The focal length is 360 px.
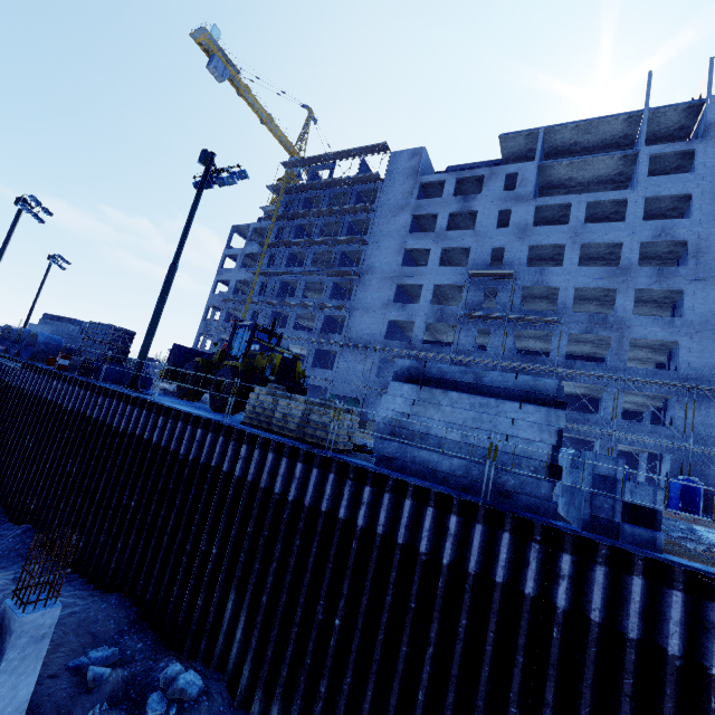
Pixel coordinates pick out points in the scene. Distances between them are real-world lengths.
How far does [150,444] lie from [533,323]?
2899cm

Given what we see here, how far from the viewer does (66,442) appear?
47.6 feet

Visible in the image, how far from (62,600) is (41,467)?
6582 millimetres

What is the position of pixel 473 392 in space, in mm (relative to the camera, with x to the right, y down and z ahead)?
(2926, 891, 9047)

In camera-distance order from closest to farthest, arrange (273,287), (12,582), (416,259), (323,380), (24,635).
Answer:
(24,635)
(12,582)
(323,380)
(416,259)
(273,287)

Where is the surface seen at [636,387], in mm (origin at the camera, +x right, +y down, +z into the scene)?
(20211, 2147, 25922)

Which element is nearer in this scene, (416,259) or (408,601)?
(408,601)

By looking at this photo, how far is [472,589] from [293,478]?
4750 mm

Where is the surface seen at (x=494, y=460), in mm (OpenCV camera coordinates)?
(2901, 2191, 7578)

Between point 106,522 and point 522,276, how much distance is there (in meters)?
32.8

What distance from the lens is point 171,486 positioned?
36.4 ft

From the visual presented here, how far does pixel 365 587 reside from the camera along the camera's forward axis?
7703 mm

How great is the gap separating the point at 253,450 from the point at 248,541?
2312 mm

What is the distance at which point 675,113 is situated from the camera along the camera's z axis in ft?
99.6

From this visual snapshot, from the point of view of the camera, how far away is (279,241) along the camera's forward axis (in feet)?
147

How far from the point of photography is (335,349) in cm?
3866

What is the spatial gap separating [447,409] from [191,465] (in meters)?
7.94

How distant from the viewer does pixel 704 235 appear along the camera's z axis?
86.8ft

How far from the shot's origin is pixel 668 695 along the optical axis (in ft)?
17.5

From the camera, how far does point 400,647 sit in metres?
7.11

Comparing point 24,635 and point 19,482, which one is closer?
point 24,635

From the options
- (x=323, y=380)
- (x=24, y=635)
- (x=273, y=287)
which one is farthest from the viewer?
(x=273, y=287)

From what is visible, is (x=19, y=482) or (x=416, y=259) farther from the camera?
(x=416, y=259)
